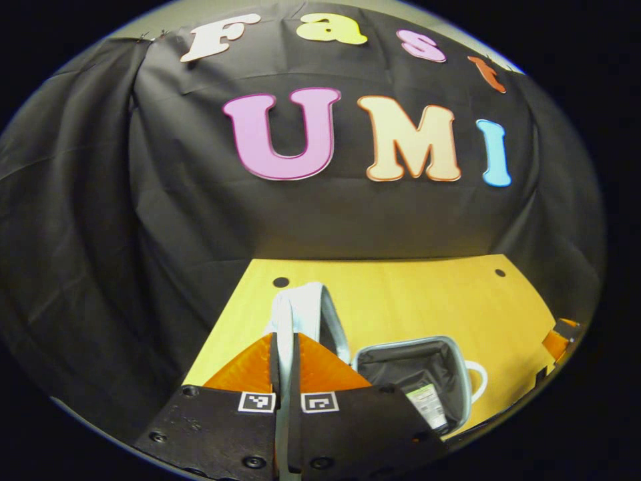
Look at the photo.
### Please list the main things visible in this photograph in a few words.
Gripper, pale case, yellow table, black curtain, colourful letters

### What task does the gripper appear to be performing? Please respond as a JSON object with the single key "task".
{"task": "handling the lid of a small case on a table"}

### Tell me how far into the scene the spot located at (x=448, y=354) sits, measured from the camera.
Looks like 12.7 inches.

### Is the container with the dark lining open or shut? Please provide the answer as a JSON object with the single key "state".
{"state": "open"}

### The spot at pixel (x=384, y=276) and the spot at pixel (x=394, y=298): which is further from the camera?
The spot at pixel (x=384, y=276).

